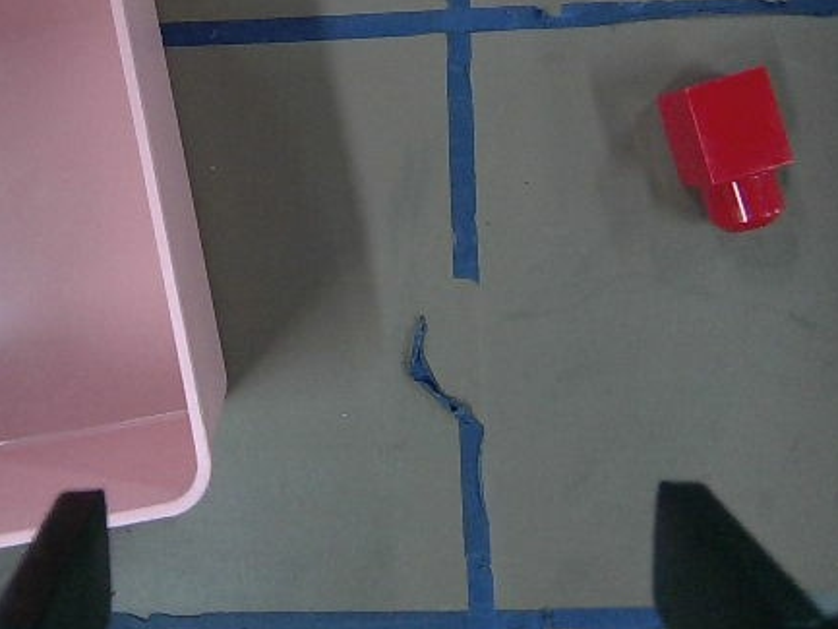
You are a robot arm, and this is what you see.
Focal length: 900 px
How far forward of the tool tip is the red block at 726,146, along the tool axis, in cm? 17.1 centimeters in the pointing direction.
Looking at the image, how far left or right of the fingertips is the red block at 726,146, in cm? Best guess: 13.8 centimeters to the right.
